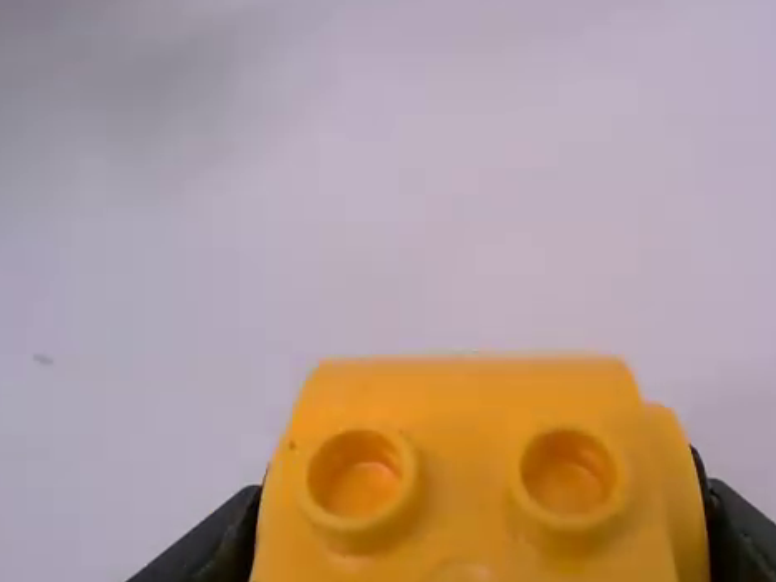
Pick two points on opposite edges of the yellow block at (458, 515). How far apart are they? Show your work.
Actual span ≈ 5.1 cm
Endpoints: (260, 515), (702, 515)
Span in the image = 702 − 260 = 442 px
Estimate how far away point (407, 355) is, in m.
0.18
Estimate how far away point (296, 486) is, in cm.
6.8
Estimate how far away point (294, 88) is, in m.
0.26
